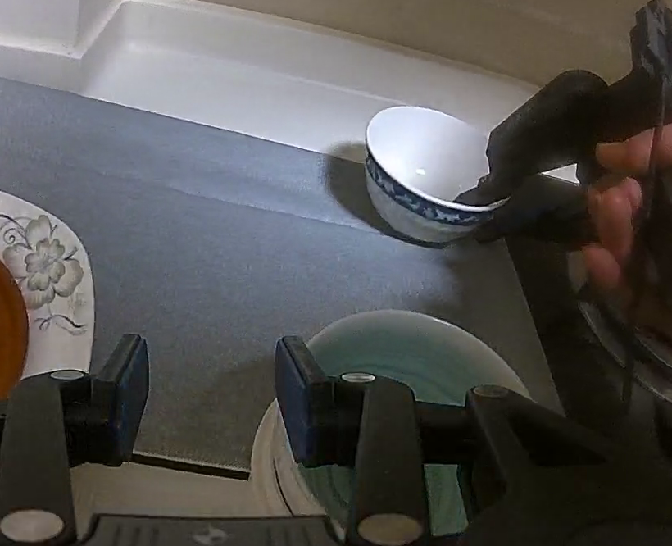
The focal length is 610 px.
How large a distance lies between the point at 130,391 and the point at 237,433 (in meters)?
0.201

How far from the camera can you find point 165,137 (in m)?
0.450

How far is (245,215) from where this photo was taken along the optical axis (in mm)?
421

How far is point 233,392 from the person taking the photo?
1.060ft

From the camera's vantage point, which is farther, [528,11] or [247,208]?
[528,11]

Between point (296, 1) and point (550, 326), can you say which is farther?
point (296, 1)

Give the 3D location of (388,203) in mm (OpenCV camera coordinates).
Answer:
(38, -49, 438)

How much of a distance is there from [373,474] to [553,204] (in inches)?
13.18

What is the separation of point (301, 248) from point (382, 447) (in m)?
0.334

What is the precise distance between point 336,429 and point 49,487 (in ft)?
0.179

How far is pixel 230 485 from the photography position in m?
0.283

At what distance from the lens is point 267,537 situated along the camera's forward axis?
0.206 ft

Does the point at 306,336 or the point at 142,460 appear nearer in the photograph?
the point at 142,460

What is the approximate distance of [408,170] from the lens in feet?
1.577

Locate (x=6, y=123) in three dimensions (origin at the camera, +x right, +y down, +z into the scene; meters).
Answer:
(-0.243, -0.109, 0.396)

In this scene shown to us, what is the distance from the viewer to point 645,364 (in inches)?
16.94

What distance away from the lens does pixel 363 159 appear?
52.6 centimetres
